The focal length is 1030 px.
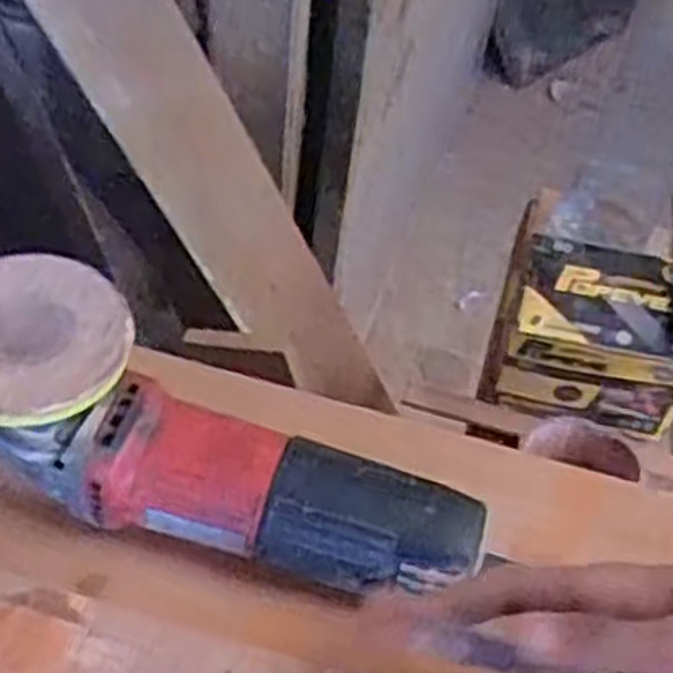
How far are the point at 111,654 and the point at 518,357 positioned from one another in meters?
0.424

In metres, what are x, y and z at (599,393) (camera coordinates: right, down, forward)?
(0.199, 0.043, 0.787)

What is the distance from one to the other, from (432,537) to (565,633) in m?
0.121

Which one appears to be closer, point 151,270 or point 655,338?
point 655,338

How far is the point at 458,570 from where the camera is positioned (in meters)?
0.463

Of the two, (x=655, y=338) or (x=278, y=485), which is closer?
(x=278, y=485)

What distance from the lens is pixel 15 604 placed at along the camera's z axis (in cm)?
46.5

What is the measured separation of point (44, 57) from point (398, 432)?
0.410 meters

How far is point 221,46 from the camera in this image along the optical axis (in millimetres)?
1054

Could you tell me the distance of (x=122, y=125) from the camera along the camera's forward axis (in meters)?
0.794

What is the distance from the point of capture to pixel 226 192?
89.5 cm

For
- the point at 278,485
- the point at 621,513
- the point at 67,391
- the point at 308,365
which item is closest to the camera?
the point at 67,391

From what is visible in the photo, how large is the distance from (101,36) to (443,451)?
419 mm

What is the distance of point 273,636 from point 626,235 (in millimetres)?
554

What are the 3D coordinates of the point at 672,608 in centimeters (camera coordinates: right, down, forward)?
(11.6, 9.5, 35.6)

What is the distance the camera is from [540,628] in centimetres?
35.4

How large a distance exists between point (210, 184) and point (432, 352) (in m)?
1.185

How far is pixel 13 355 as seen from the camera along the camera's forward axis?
442 mm

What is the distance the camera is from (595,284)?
0.781 meters

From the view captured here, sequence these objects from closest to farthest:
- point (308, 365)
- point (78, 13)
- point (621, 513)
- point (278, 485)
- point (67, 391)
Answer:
1. point (67, 391)
2. point (278, 485)
3. point (621, 513)
4. point (78, 13)
5. point (308, 365)

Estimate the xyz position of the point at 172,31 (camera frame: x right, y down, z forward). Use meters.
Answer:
(-0.130, -0.242, 0.828)

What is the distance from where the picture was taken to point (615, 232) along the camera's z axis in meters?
0.901
